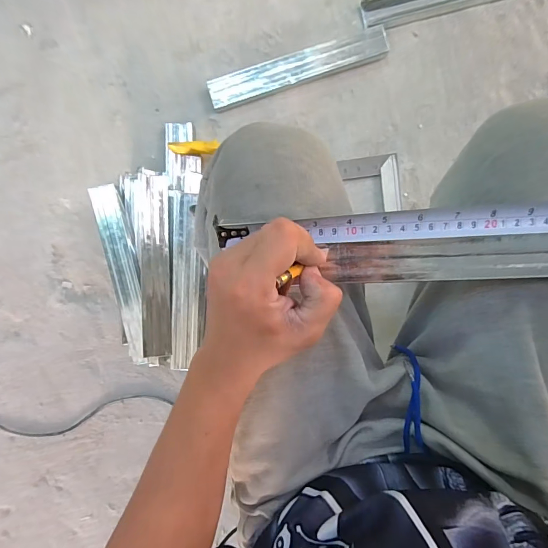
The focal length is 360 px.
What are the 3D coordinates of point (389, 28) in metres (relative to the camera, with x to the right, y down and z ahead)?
(0.213, -0.442, 0.685)

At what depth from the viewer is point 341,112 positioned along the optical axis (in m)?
0.703

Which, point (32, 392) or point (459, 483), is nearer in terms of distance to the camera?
point (459, 483)

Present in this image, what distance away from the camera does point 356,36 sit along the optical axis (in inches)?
26.49

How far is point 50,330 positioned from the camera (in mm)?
776

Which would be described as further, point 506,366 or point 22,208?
point 22,208

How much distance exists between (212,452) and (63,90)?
76.3 cm

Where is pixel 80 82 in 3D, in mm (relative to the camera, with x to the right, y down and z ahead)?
(-363, -359, 746)

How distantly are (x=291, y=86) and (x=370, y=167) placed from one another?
0.703ft

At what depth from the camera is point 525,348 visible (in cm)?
28.3

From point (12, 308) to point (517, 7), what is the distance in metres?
1.134

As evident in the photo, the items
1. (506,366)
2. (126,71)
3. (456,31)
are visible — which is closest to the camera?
(506,366)

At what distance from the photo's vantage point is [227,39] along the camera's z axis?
72.1 centimetres

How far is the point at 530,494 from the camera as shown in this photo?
296 mm

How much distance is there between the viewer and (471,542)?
0.720 feet

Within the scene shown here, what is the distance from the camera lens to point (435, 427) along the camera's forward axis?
1.065 feet

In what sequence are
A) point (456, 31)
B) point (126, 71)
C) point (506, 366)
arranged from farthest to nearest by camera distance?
point (126, 71), point (456, 31), point (506, 366)

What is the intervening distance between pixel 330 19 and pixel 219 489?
77.9cm

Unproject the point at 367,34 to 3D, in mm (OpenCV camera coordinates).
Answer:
(170, -423, 675)

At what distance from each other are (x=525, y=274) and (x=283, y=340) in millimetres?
192

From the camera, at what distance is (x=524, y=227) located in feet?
0.835

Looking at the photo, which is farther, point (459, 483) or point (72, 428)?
point (72, 428)

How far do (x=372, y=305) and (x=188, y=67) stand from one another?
0.576 metres
